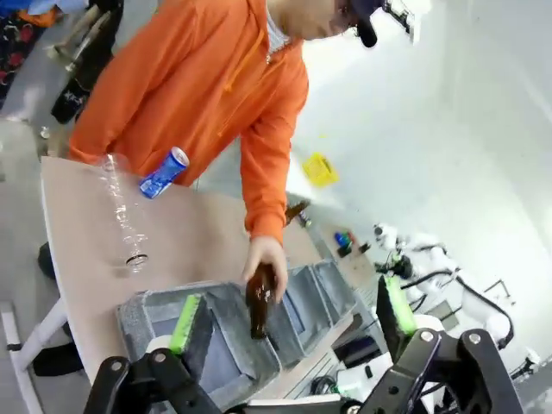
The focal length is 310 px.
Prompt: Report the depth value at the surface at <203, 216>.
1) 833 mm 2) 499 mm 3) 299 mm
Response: 1

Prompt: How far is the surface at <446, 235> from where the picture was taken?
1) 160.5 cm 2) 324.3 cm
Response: 2

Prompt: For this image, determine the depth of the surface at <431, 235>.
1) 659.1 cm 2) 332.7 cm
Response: 2

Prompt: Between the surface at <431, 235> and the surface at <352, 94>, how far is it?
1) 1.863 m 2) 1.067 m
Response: 1

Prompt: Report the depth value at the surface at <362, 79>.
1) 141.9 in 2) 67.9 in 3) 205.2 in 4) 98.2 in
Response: 4

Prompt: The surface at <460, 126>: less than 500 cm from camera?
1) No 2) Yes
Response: 2

